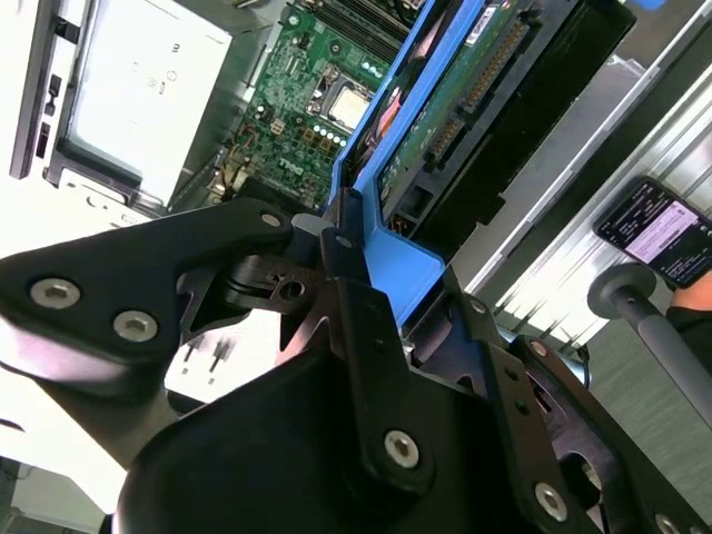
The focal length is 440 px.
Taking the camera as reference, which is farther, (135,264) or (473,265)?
(473,265)

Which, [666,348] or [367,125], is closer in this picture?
[367,125]

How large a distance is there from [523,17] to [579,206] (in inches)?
9.03

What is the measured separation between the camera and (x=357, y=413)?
0.067m

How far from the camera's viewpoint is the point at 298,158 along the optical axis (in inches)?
17.38

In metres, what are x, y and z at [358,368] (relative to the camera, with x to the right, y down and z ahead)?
(0.001, 0.018, 0.075)

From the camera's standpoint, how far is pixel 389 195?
14.3cm

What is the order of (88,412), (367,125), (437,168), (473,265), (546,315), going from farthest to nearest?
1. (546,315)
2. (473,265)
3. (367,125)
4. (437,168)
5. (88,412)

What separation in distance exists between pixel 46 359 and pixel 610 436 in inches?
4.26

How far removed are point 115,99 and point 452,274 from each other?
0.263m

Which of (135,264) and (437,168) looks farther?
(437,168)

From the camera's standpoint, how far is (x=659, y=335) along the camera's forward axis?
47.9 cm

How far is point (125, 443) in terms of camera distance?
0.206 ft

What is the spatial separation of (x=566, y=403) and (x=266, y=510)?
0.080 metres

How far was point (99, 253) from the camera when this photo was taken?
0.076 meters

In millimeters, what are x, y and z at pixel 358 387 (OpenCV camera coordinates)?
(1, 20, 71)

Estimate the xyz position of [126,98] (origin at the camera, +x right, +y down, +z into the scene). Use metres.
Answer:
(-0.150, -0.109, 0.287)

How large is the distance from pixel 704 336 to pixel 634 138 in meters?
0.475

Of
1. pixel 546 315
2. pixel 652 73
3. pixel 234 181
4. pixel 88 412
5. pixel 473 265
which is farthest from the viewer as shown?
pixel 546 315

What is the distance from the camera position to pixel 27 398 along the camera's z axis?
2.57 inches

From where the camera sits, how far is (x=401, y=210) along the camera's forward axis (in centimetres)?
13.5

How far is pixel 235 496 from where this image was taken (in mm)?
56

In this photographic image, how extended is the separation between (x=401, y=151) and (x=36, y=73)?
0.253 metres
